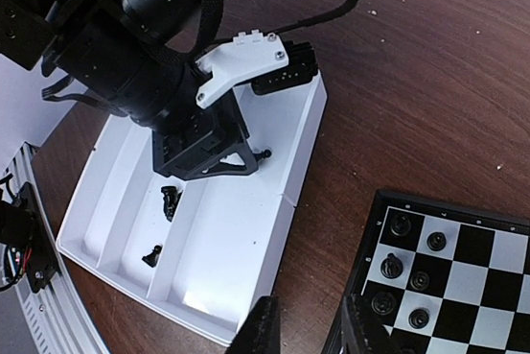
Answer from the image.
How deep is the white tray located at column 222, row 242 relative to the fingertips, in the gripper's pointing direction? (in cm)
Around 17 cm.
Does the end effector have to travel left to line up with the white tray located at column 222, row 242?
Yes.
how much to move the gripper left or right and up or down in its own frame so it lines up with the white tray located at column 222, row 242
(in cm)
8 cm to the left / 13 cm down.
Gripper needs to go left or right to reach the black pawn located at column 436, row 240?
Right.
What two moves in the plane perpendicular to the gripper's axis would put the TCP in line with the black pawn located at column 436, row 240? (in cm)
10 cm to the right / 8 cm down.
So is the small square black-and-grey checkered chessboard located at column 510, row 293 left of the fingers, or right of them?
Right.
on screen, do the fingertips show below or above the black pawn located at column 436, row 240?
Below.
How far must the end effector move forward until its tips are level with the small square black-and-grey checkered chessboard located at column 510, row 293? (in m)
Around 0.07 m.
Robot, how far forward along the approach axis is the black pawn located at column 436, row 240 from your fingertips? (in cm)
Around 12 cm.
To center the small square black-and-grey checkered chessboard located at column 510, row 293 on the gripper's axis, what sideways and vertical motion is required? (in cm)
16 cm to the right / 11 cm down.
